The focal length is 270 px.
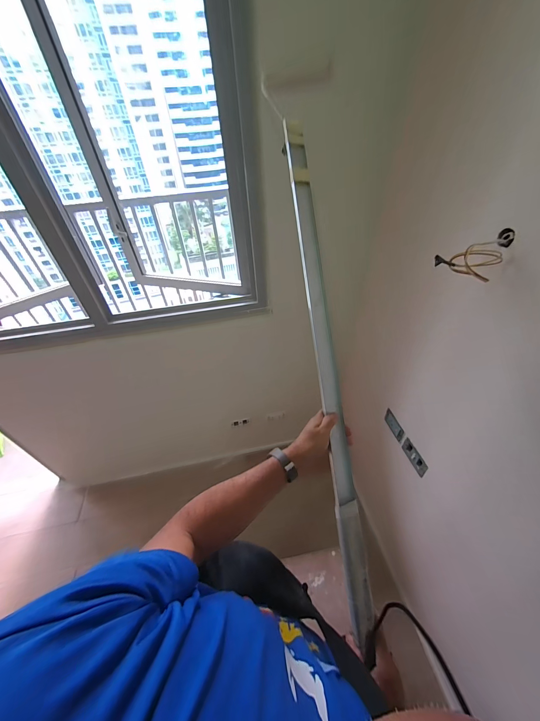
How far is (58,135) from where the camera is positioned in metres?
1.097

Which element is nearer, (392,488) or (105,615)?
(105,615)

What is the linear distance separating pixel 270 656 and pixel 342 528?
322 millimetres

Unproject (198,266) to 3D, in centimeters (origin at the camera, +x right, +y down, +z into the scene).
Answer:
(-56.0, -73.0, 214.1)

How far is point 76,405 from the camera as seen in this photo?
1.474m

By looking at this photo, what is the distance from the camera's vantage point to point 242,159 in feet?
2.533

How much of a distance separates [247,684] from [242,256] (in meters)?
0.994

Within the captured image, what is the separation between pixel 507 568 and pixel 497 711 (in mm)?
357

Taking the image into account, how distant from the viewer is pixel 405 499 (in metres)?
1.007

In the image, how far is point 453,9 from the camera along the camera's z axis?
1.691 feet

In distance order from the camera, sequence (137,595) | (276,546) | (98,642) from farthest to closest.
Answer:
(276,546), (137,595), (98,642)

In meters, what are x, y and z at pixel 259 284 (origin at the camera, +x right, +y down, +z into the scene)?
(-0.040, -0.283, 1.031)

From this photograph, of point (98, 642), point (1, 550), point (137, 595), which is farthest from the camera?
point (1, 550)

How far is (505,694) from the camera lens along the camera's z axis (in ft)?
2.110

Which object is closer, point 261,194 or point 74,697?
point 74,697

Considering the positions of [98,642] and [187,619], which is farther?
[187,619]

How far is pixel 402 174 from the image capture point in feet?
2.411

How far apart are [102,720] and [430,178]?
95.5 cm

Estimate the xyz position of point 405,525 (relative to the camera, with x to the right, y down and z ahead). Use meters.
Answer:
(0.501, 0.613, 1.019)

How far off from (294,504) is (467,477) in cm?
60.6

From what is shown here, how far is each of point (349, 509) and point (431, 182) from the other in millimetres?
782

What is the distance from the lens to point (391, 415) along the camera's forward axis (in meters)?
1.018

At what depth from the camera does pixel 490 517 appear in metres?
0.673
